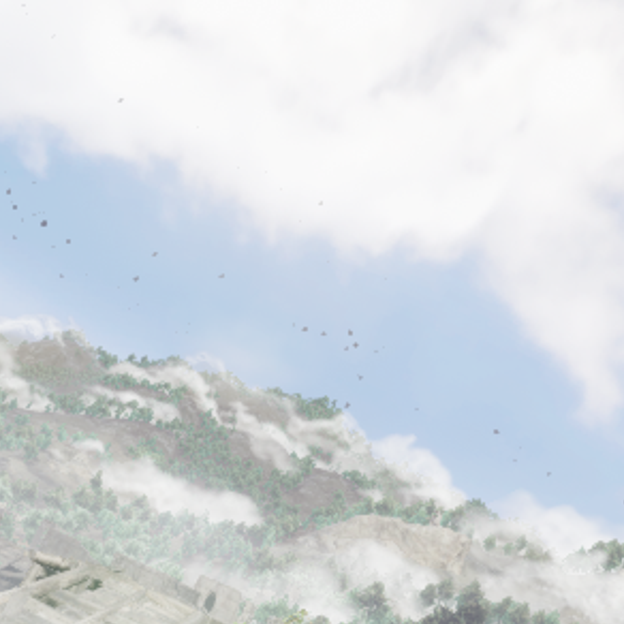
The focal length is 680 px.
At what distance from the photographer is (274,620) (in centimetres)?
5233

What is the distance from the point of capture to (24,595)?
692 inches

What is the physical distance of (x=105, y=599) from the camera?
1881 cm

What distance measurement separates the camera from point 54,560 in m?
21.4
